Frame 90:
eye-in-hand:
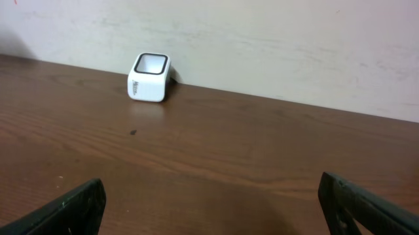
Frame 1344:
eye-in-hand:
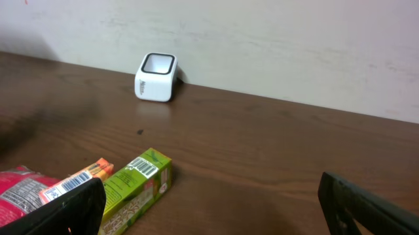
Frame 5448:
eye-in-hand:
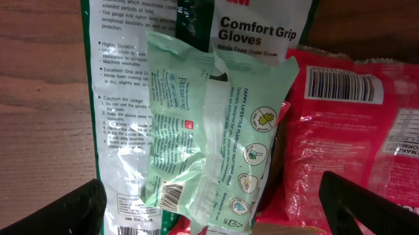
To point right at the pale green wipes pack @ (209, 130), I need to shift 0.1 centimeters right and 1.5 centimeters up.
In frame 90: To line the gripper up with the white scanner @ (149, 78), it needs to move 13.2 centimeters left.
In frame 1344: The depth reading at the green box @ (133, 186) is 22.0 centimeters.
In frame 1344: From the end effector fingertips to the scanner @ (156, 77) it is 41.7 centimeters.
